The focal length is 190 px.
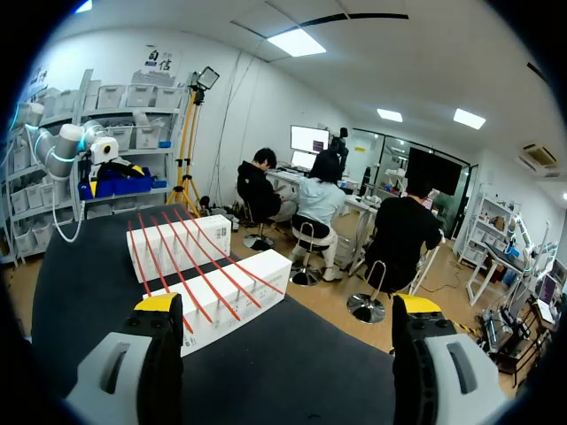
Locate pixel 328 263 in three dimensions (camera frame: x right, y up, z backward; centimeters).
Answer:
(38.1, -44.8, -172.3)

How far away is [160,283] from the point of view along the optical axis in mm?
345

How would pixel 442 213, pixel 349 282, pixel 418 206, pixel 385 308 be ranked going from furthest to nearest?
pixel 442 213 > pixel 349 282 > pixel 385 308 > pixel 418 206

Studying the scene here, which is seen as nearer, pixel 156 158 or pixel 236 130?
pixel 156 158

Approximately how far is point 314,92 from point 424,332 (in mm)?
4671

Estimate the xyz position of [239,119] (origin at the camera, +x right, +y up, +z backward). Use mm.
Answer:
(-765, 1518, -2587)

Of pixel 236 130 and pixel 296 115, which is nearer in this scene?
pixel 236 130

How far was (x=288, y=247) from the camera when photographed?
7.403 feet

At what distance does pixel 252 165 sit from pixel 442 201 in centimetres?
540.6

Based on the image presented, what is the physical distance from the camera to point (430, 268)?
2.27 metres

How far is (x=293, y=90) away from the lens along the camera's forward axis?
3.14m

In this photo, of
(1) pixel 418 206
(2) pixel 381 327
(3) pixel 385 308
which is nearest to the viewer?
(1) pixel 418 206

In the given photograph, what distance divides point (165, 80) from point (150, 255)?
2.38m

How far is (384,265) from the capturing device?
1066mm

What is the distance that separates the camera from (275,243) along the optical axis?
2306mm

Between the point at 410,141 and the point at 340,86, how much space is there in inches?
122.79

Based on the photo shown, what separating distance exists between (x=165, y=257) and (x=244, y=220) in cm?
241.4

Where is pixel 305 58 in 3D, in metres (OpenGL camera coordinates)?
(0.265, 2.488, -2.158)

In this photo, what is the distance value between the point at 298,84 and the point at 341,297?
3826mm

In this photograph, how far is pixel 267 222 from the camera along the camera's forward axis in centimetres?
204.1

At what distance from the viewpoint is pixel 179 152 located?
6.550 ft

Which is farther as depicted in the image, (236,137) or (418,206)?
(236,137)

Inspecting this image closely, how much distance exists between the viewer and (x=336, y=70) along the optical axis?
7.668 ft
